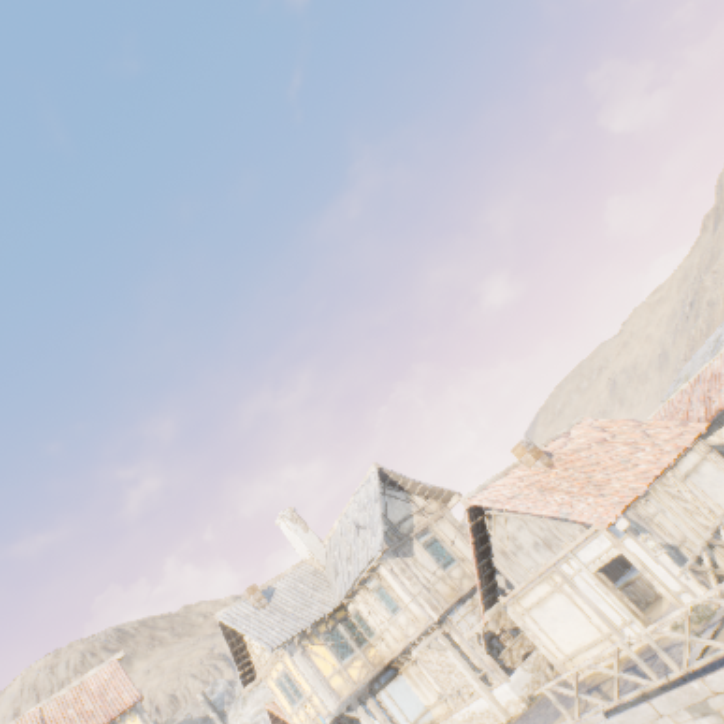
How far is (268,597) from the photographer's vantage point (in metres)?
25.4

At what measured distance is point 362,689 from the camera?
74.7 ft

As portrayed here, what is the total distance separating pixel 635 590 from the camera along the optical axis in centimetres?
1995

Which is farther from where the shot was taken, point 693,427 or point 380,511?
point 380,511

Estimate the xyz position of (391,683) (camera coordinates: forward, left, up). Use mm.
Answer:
(23717, -1195, -13393)

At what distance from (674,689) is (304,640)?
48.8 feet

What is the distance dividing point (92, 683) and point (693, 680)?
27081 mm

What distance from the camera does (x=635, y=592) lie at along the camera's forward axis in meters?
20.0

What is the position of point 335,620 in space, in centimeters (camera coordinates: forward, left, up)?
(2416, 115, -1091)

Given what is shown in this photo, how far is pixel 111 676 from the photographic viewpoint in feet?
90.3

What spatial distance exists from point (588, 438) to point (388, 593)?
30.6 feet

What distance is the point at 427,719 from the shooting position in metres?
23.2

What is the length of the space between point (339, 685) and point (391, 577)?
4.97 m

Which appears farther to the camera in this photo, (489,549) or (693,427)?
(693,427)

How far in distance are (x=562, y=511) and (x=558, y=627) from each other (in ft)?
14.8

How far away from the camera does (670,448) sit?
61.7 ft

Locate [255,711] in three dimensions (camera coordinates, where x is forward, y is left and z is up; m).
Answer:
(59.35, 11.38, -37.15)

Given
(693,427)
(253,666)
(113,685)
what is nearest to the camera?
(693,427)

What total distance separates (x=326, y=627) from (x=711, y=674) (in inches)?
623

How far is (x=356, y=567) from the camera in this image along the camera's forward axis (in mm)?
23139

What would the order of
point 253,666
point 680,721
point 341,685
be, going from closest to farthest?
1. point 680,721
2. point 341,685
3. point 253,666

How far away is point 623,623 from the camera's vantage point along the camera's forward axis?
16329 mm

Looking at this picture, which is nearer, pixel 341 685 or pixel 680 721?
pixel 680 721
